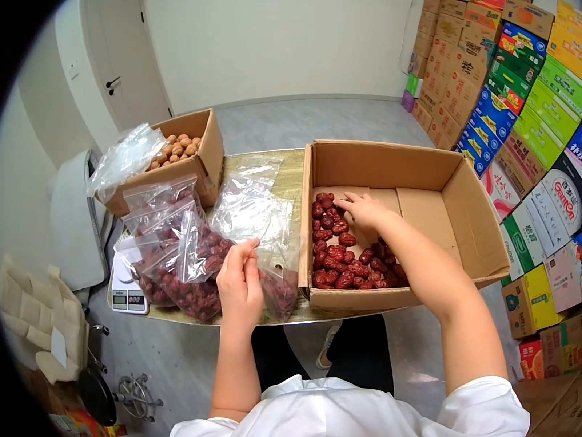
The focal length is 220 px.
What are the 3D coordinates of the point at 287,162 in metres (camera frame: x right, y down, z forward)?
(-0.013, -0.176, 0.694)

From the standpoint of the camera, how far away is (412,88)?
1.930m

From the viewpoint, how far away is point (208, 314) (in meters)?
0.428

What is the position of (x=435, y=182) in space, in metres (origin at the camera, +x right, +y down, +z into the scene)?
(0.401, -0.104, 0.524)

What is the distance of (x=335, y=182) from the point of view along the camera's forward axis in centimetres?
58.3

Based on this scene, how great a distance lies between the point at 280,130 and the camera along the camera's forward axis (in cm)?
197.8

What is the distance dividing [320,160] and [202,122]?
14.83 inches

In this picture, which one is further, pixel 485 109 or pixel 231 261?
pixel 485 109

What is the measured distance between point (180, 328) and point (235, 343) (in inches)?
43.55

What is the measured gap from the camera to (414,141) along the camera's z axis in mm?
1779

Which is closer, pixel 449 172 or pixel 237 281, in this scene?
pixel 237 281

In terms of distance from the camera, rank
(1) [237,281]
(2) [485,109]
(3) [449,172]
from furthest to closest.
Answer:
(2) [485,109] > (3) [449,172] > (1) [237,281]

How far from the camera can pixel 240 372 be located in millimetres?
289

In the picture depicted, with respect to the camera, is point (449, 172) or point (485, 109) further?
point (485, 109)

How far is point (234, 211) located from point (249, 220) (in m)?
0.050

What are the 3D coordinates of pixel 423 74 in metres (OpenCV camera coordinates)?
(1.377, -1.604, 1.748)

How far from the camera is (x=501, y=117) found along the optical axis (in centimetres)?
88.9

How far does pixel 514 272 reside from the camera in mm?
828

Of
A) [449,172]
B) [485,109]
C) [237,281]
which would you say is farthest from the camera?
[485,109]

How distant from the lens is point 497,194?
1.032 m

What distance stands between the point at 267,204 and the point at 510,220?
4.880 feet

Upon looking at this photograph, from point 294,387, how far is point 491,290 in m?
1.368

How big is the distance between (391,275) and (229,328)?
1.152ft
